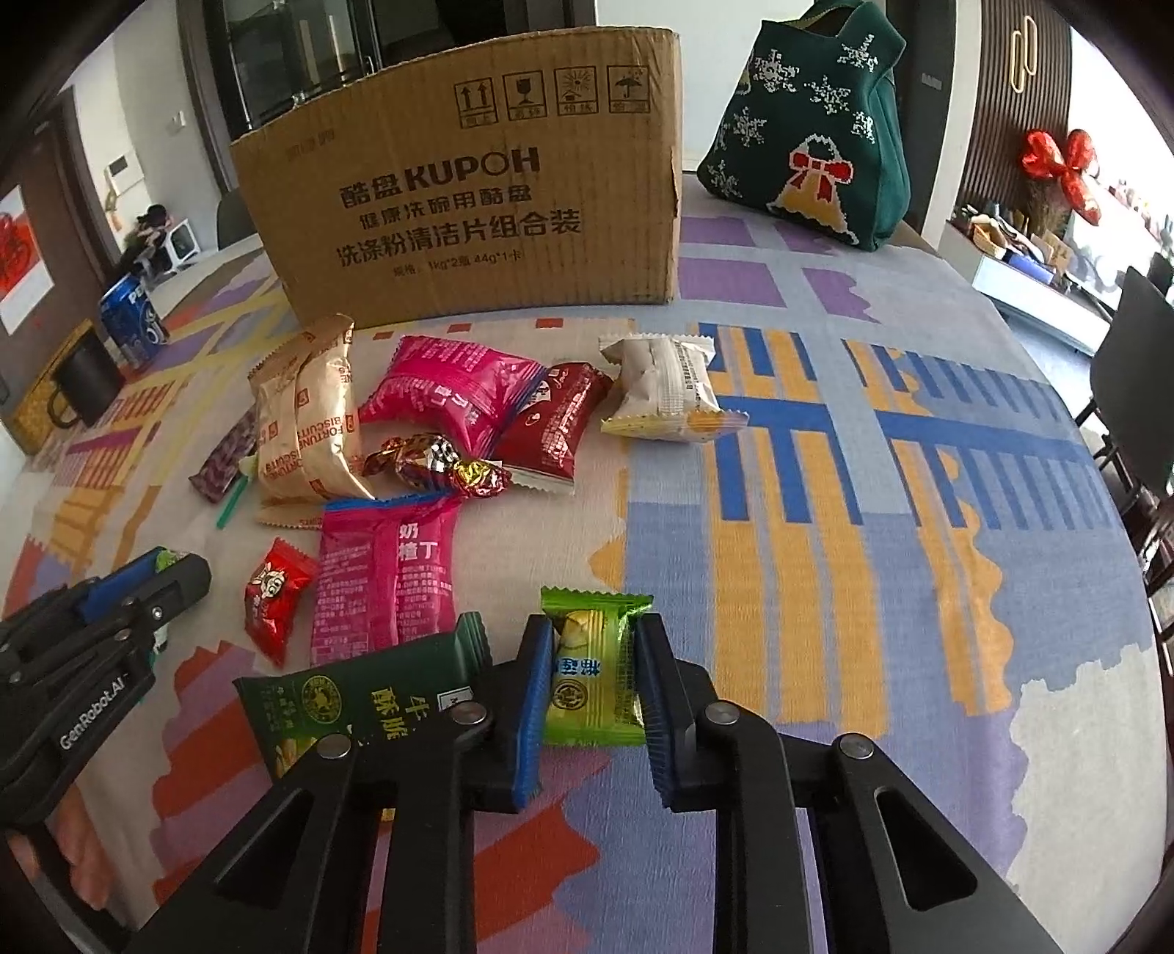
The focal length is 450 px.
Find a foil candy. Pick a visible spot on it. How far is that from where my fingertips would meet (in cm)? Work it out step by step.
Where the fingertips would meet: pixel (597, 630), depth: about 12.9 cm
Foil candy: pixel (441, 459), depth: about 14.8 cm
Forward = object depth - fingertip depth = 14.8 - 12.9 = 1.9 cm
Right of the fingertips: about -5.3 cm
Down from the fingertips: about -5.2 cm
Straight-line distance = sqrt(forward^2 + right^2 + down^2) = sqrt(1.9^2 + (-5.3)^2 + (-5.2)^2) = 7.7 cm
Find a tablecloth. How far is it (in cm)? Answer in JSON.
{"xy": [881, 514], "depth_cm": 14.5}
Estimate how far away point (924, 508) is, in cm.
14.5
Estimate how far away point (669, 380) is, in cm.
14.9
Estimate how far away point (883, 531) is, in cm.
14.1
